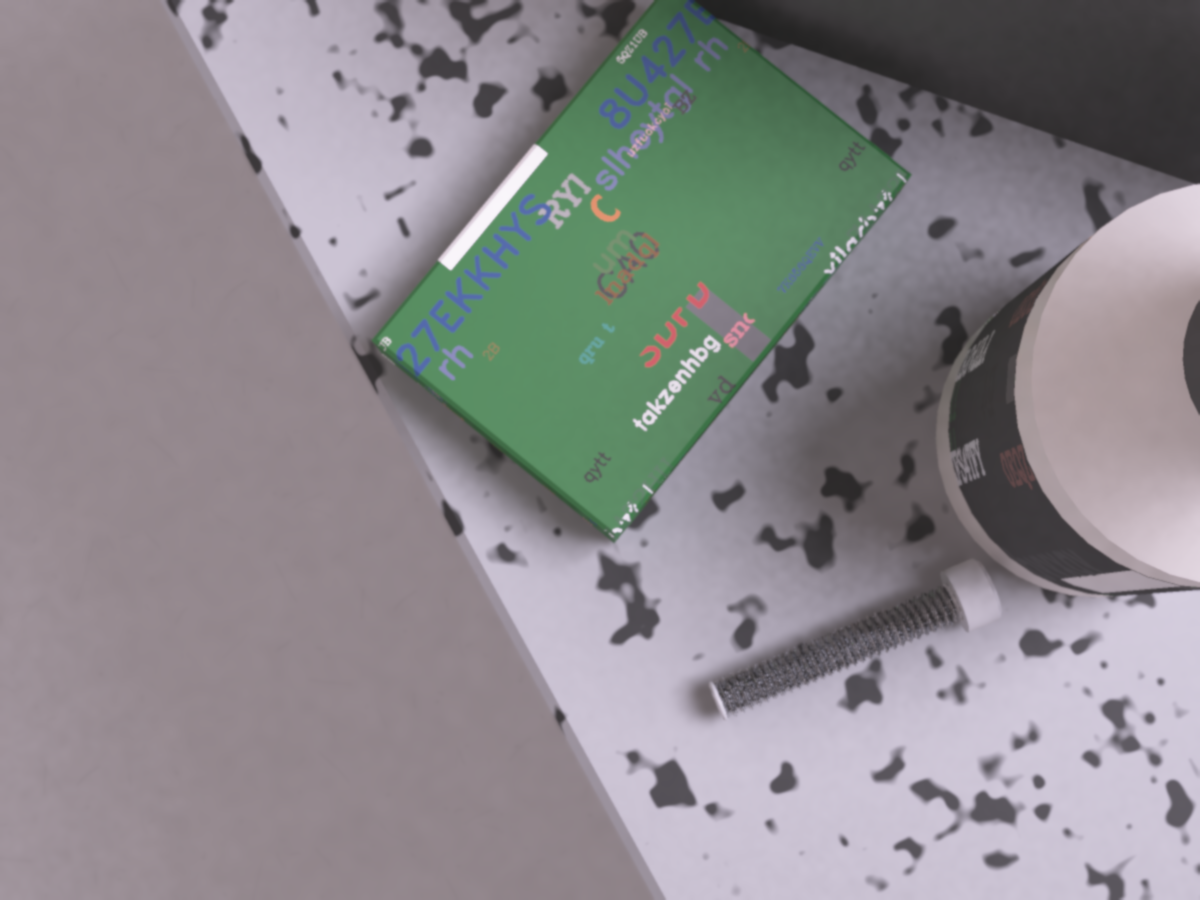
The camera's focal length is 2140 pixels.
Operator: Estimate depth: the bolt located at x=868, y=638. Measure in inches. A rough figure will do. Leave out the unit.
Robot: 16
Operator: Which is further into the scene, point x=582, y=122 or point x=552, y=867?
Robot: point x=552, y=867
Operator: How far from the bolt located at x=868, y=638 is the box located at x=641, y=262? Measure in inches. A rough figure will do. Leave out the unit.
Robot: 3
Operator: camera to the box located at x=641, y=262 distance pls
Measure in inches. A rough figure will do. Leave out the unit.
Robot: 15
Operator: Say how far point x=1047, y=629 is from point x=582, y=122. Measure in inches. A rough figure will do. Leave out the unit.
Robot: 5
